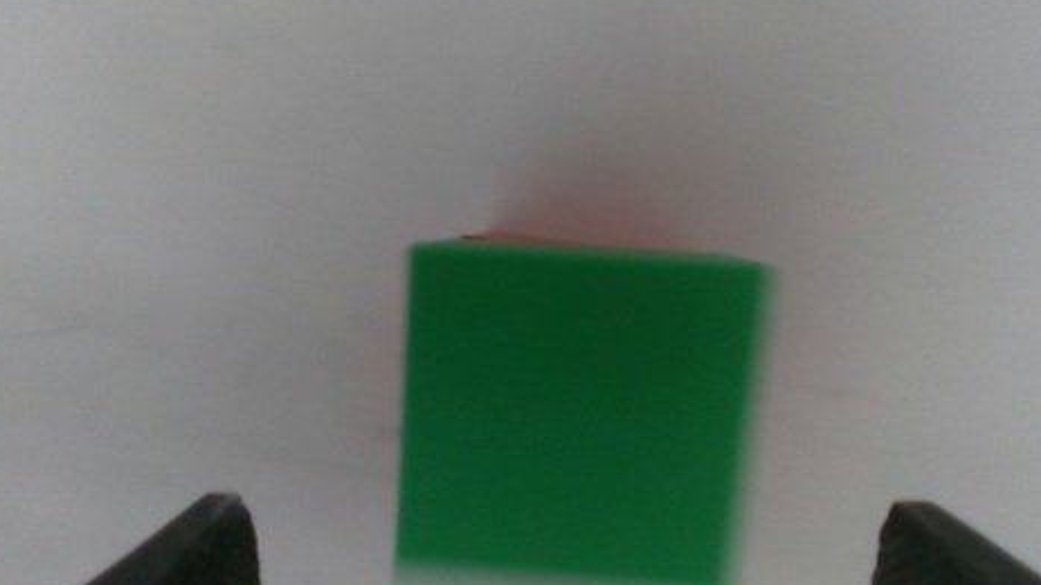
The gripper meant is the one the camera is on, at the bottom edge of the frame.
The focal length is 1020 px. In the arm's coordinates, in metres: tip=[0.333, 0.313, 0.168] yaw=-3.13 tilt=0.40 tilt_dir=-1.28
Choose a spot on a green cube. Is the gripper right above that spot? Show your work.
Green cube: pixel (581, 415)
Spot straight below the gripper: (581, 508)
Offset right in the picture ≈ 0.000 m
Offset up in the picture ≈ 0.015 m
Picture right, in the arm's axes = (cos(yaw), sin(yaw)) = (cos(-3.13), sin(-3.13)) = (-1.000, -0.012)
Picture up, in the arm's axes = (-sin(yaw), cos(yaw)) = (0.012, -1.000)
Move = offset right × picture right + offset up × picture up = 0.000 × (-1.000, -0.012) + 0.015 × (0.012, -1.000) = (0.000, -0.015) m
New position = tip + move = (0.333, 0.313) + (0.000, -0.015) = (0.333, 0.298) m
Distance to move = √(0.000² + (-0.015)²) = 0.015 m
Lined up (within 0.02 m)? 0.015 < 0.02, so yes
